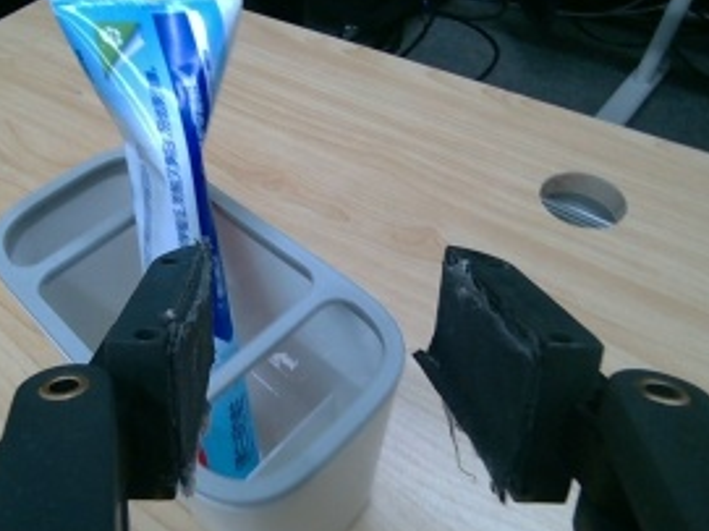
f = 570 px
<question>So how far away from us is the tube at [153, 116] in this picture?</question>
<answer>155 mm, roughly.</answer>
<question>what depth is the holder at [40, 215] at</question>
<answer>203 mm, roughly.</answer>
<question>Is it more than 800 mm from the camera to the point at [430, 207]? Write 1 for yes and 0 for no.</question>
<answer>0</answer>
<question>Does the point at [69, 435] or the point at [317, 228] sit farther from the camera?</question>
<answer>the point at [317, 228]</answer>
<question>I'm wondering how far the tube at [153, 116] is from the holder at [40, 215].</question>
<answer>Looks like 82 mm.</answer>
